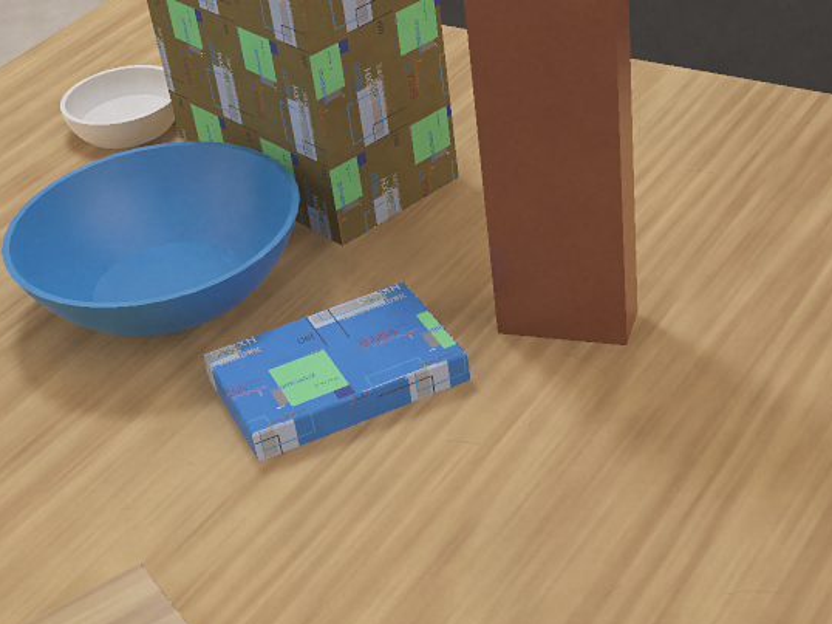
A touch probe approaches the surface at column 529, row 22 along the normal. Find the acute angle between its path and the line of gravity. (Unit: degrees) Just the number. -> 90
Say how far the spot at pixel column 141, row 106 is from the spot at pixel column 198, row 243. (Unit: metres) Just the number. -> 0.14
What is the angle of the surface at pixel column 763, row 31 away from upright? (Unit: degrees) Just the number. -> 0
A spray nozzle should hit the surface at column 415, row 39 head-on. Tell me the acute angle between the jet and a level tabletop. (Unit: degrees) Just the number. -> 0
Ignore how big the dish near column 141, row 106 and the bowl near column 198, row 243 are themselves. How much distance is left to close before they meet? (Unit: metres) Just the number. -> 0.07
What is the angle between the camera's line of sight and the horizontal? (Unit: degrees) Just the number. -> 36
